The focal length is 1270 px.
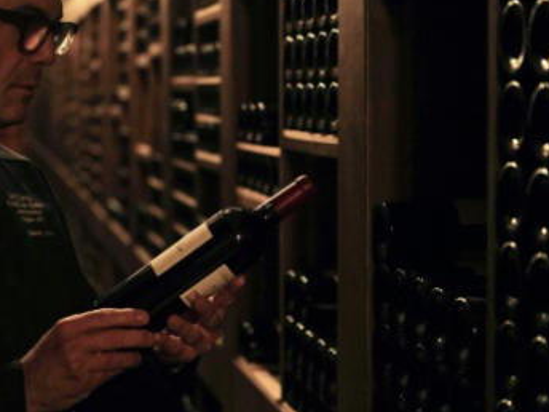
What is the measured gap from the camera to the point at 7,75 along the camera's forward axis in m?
2.35

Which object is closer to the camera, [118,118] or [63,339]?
[63,339]

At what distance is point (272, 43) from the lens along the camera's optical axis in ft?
13.5

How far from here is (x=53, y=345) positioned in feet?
6.87

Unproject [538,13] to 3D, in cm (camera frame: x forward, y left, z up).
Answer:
(174, -36, 26)

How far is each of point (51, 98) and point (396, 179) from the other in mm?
14751

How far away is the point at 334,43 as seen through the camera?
2.89 meters

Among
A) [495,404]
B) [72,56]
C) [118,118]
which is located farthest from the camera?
[72,56]

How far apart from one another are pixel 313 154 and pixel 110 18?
234 inches

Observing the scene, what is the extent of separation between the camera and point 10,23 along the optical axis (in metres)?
2.34

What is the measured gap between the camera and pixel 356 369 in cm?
262

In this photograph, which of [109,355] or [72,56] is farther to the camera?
[72,56]

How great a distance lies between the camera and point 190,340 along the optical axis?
92.6 inches

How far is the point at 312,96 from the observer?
308 centimetres

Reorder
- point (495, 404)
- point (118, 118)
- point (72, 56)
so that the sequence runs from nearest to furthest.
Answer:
1. point (495, 404)
2. point (118, 118)
3. point (72, 56)

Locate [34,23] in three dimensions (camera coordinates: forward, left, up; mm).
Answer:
(2344, 445, 338)

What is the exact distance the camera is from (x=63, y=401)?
2123mm

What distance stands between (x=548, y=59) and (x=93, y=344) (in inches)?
33.3

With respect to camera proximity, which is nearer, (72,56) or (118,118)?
(118,118)

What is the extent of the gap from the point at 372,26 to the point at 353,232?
1.39 ft

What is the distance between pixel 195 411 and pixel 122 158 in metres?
3.73

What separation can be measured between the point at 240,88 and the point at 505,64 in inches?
88.0

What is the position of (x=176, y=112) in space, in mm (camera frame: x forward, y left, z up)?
(5640, 437, 415)
